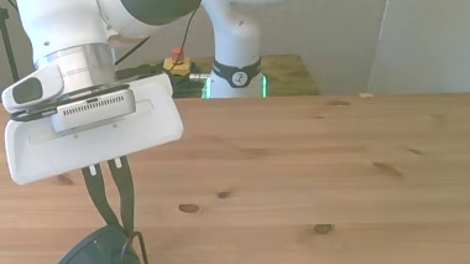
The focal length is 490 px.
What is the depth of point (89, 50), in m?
0.520
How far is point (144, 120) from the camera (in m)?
0.552
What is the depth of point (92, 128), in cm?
53.9
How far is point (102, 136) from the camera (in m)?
0.540
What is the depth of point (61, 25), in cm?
51.6
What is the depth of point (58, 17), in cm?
51.5
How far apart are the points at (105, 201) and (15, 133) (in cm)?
12.3
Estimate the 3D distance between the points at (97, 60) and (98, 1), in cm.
7.9
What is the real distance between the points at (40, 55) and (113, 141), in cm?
12.2
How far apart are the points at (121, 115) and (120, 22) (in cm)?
10.5
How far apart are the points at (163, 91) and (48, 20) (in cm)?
14.8
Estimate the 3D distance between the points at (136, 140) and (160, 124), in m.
0.033
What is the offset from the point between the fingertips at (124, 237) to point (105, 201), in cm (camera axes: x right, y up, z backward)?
-2.0, 4.3, 1.3
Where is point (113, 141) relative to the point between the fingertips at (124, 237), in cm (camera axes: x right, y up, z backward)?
-1.1, 11.0, 1.4
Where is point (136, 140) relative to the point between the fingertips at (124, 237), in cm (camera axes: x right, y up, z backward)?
1.5, 11.1, 0.8
